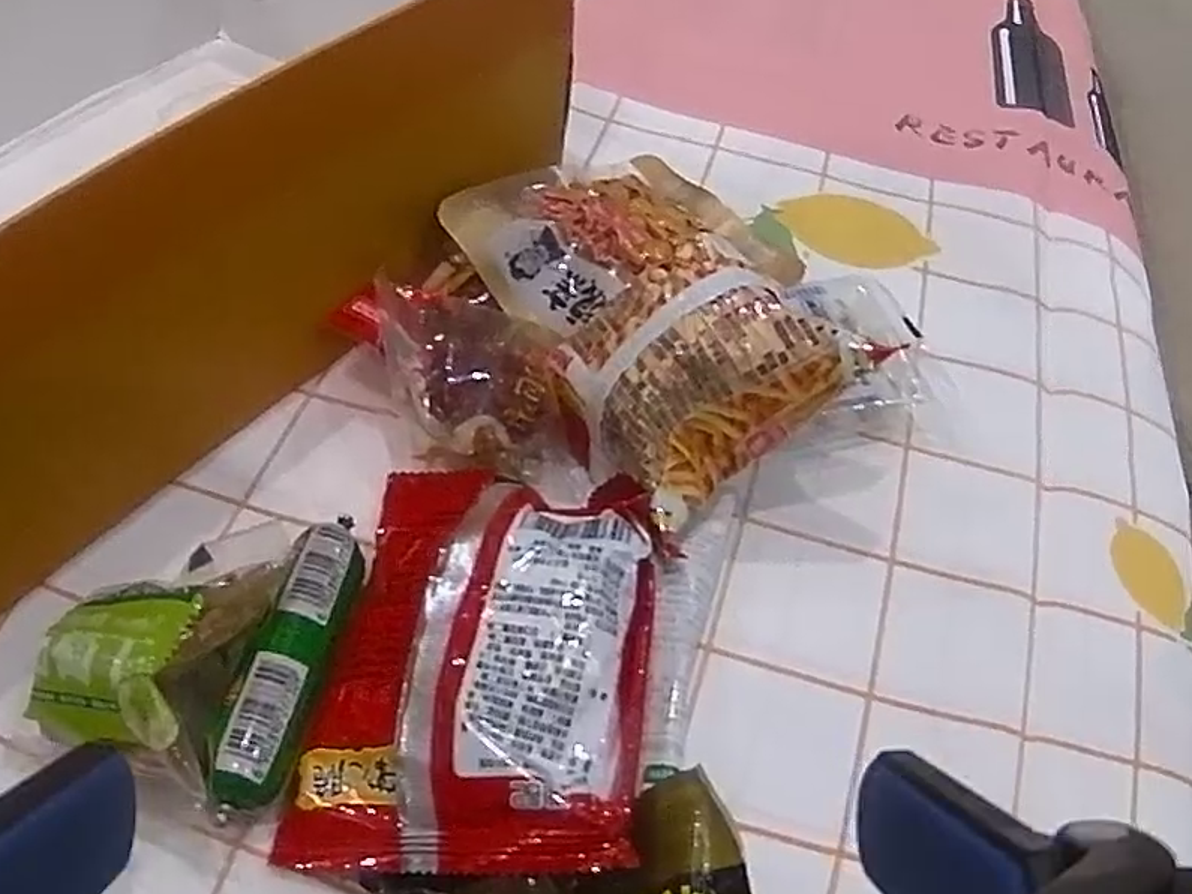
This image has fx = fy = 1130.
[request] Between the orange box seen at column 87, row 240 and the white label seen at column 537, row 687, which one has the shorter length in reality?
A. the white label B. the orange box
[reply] A. the white label
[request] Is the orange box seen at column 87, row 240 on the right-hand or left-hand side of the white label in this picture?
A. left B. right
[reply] A. left
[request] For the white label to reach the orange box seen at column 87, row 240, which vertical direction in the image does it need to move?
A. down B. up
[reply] B. up
